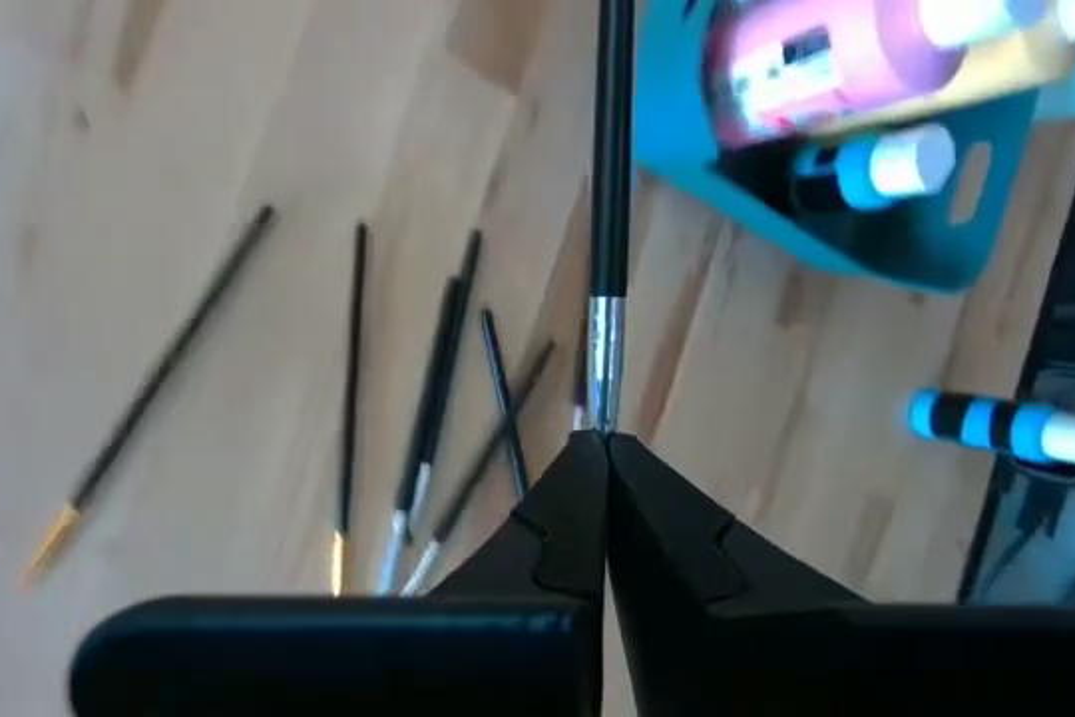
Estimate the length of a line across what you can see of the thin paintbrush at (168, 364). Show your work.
Actual size ≈ 16.1 cm
Endpoints: (25, 584), (271, 207)
Apparent size = √((271 - 25)² + (584 - 207)²) = 450 px
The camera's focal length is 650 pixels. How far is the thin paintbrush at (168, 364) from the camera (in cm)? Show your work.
Depth = focal length × actual size / apparent size = 650 × 16.1 / 450 = 23.3 cm
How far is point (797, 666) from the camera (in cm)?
4.2
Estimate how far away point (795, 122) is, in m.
0.242
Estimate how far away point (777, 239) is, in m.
0.339
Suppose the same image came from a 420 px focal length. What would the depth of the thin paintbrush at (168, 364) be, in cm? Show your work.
Depth = focal length × actual size / apparent size = 420 × 16.1 / 450 = 15.0 cm
